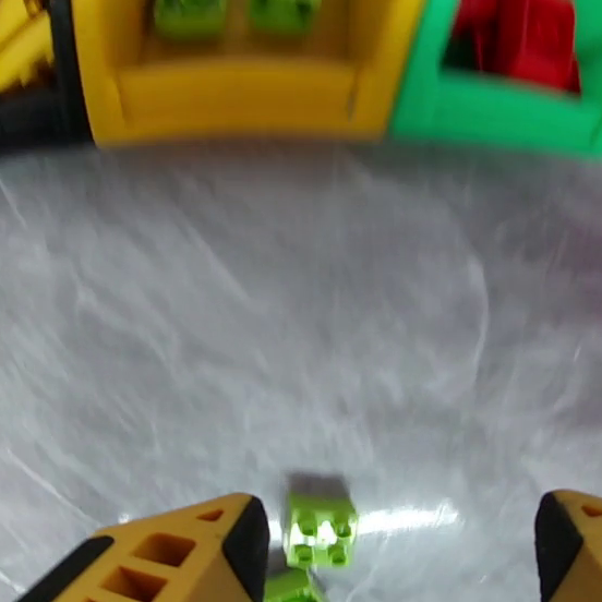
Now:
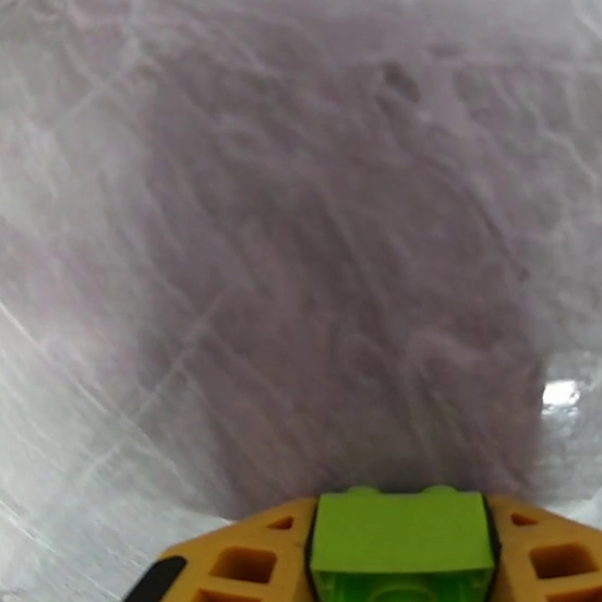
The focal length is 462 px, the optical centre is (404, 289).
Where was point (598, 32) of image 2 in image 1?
[313, 423]
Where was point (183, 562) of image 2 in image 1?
on the gripper
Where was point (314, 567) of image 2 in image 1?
on the gripper
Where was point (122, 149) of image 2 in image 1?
[163, 478]
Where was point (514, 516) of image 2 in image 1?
on the gripper
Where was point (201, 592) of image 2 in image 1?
on the gripper
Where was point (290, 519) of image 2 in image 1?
on the gripper
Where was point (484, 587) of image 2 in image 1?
on the gripper
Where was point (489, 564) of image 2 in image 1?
on the gripper
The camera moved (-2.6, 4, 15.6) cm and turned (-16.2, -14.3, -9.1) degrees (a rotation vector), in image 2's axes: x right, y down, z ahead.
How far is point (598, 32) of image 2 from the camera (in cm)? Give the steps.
Match in image 1: (313, 423)
Lens distortion: too large to triangulate
Depth ≈ 6.0 cm
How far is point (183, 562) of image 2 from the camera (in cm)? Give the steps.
Match in image 1: it moves with the camera, so can't triangulate
Depth ≈ 5.9 cm
